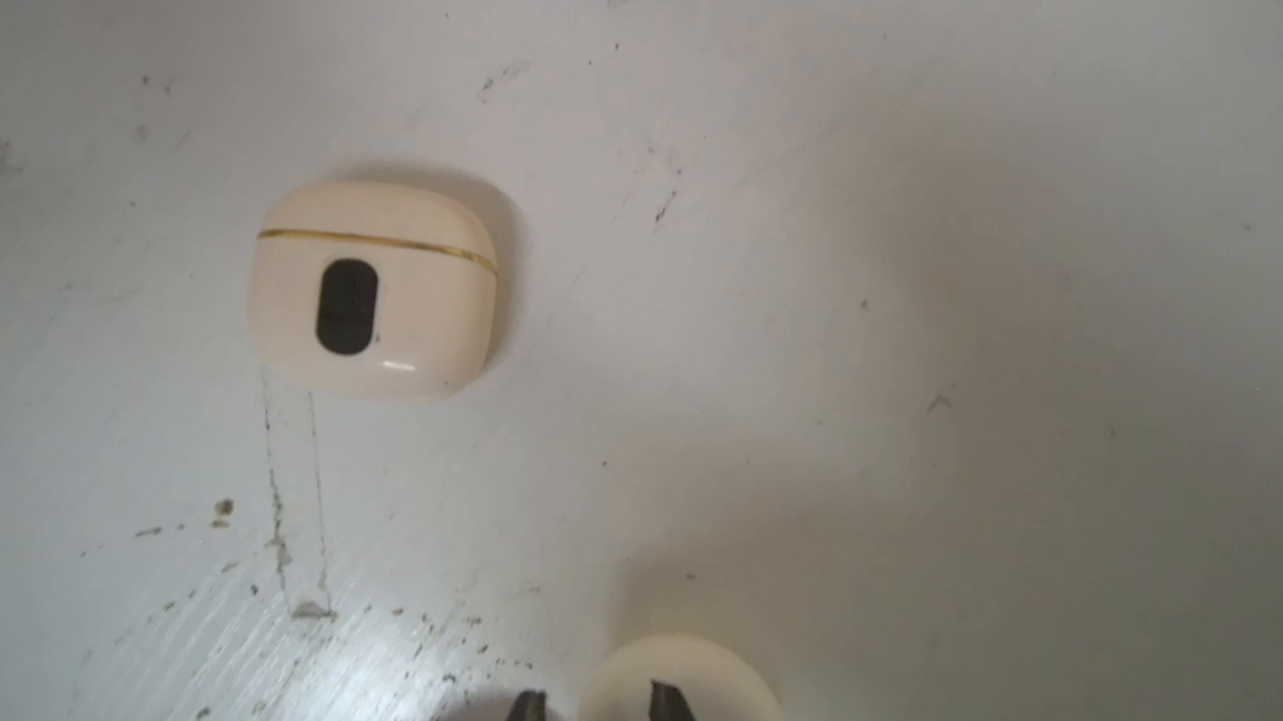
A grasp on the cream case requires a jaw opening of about 52 mm.
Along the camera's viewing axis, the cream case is 113 mm out.
